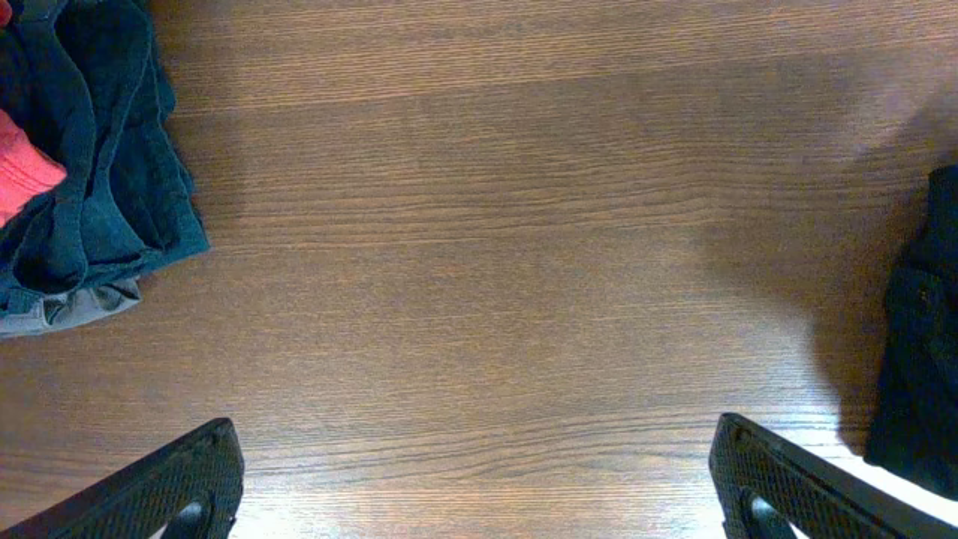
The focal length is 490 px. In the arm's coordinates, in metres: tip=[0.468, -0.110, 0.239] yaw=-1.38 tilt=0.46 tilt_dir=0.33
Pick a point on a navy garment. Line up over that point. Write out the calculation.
Navy garment: at (913, 436)
Spot straight below the gripper: (502, 319)
Gap right in the picture: about 0.268 m
Gap up in the picture: about -0.073 m
Picture right, in the arm's axes = (cos(yaw), sin(yaw)) = (cos(-1.38), sin(-1.38)) = (0.190, -0.982)
Picture up, in the arm's axes = (-sin(yaw), cos(yaw)) = (0.982, 0.190)
Move = gap right * picture right + gap up * picture up = 0.268 * (0.190, -0.982) + (-0.073) * (0.982, 0.190) = (-0.021, -0.277) m
Goal = tip + move = (0.468, -0.110) + (-0.021, -0.277) = (0.447, -0.387) m
Distance to move = sqrt((-0.021)^2 + (-0.277)^2) = 0.278 m
Already lined up (within 0.02 m)? 0.278 >= 0.02, so no
